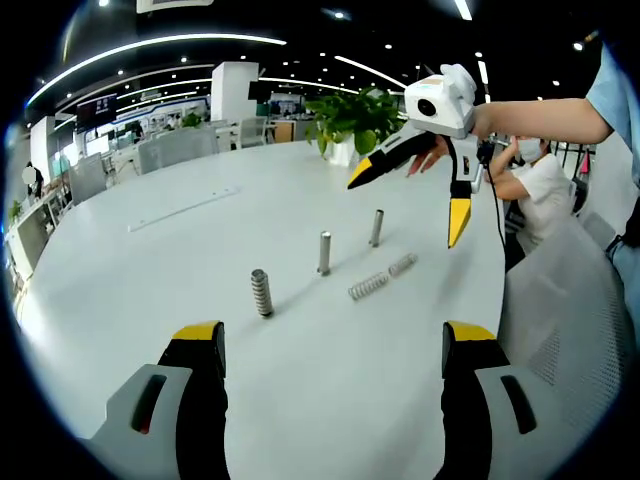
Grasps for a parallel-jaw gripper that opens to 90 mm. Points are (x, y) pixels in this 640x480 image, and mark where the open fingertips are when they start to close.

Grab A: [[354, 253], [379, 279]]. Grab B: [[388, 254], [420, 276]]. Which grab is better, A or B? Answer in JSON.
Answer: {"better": "B", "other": "misses"}

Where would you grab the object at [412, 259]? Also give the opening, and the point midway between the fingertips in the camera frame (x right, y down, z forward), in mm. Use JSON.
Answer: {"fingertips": [[394, 259], [412, 271]], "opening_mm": 34, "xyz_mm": [103, 44, 279]}

